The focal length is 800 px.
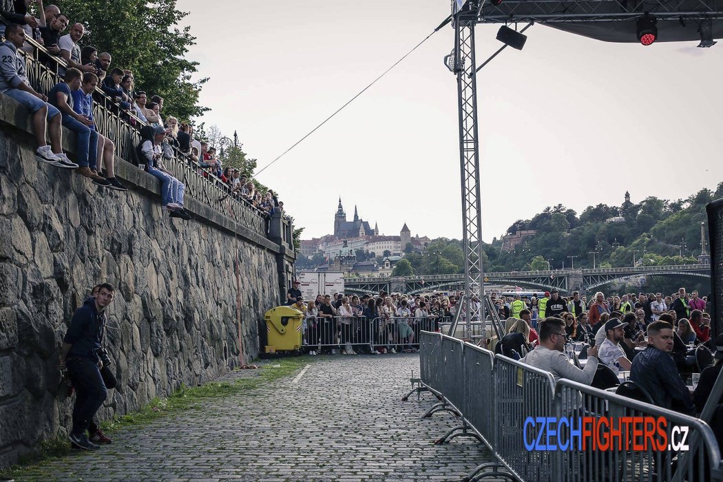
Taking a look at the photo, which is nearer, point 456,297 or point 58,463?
point 58,463

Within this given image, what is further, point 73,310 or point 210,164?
point 210,164

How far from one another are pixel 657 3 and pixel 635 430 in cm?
1366

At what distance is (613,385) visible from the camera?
25.6 ft

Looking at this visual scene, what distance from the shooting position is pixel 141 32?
30016mm

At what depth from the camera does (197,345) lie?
15438 millimetres

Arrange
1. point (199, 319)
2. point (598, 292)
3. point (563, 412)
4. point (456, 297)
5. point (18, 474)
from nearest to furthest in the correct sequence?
point (563, 412)
point (18, 474)
point (199, 319)
point (598, 292)
point (456, 297)

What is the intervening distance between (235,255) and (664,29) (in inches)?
456

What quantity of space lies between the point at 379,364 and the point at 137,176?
9898mm

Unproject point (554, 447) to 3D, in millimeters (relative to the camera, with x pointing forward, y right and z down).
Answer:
(5270, 1273, 1359)

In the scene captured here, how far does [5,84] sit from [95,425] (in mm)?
3727

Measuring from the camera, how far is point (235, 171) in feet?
84.0

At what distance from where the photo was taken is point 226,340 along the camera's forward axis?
1842 centimetres

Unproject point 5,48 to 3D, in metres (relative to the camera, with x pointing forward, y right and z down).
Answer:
(8.02, -3.57, -1.93)

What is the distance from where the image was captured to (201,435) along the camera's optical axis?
9242 millimetres

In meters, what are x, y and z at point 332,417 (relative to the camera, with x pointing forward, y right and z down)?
(10.66, -0.39, 2.35)

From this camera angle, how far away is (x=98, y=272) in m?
10.2

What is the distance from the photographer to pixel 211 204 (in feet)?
62.5

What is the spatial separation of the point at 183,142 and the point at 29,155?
9143 mm

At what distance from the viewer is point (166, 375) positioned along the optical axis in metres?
13.0

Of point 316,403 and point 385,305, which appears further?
point 385,305

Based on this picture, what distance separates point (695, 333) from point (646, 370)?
8.86 m

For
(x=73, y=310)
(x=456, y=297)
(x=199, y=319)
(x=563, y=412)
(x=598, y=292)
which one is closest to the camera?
(x=563, y=412)
